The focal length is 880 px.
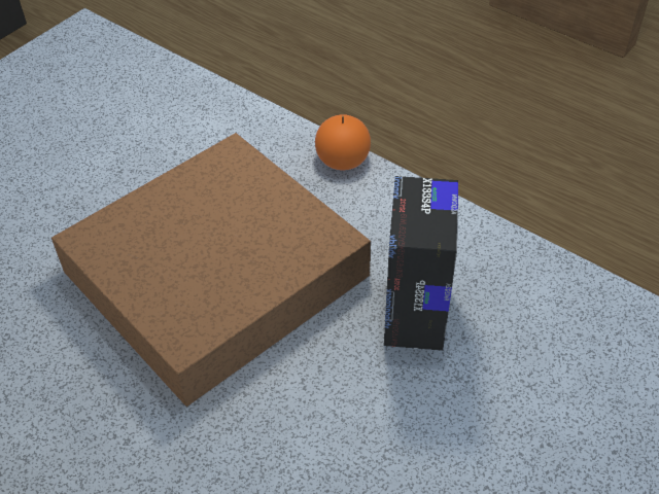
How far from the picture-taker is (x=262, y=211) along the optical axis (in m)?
0.978

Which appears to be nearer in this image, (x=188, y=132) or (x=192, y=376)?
(x=192, y=376)

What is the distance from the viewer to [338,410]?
88.0 centimetres

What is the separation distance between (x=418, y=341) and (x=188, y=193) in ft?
1.007

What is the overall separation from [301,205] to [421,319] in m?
0.197

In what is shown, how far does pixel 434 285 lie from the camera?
84.5cm

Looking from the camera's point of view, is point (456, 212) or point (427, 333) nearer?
point (456, 212)

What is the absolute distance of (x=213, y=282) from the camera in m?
0.912

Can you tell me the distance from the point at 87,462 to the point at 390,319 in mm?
325

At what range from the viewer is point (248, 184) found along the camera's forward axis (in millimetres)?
1006

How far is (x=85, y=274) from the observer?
3.026ft

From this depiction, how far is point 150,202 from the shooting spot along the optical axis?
3.248ft

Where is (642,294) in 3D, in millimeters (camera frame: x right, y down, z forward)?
(344, 53, 969)

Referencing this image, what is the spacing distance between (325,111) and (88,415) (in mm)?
1563

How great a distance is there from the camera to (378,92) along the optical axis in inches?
93.89

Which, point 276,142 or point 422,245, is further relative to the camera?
point 276,142

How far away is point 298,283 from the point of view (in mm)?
910

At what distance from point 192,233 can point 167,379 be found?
0.165m

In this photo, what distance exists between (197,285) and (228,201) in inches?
4.83

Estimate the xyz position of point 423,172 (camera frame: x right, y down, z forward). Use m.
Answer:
(0.232, -0.184, 2.178)

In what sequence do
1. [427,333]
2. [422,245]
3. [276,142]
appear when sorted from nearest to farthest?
[422,245] → [427,333] → [276,142]

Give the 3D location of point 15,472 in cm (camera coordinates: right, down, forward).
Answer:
(-29.7, 21.4, 84.1)

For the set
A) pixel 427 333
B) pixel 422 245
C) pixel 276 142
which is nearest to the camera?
pixel 422 245
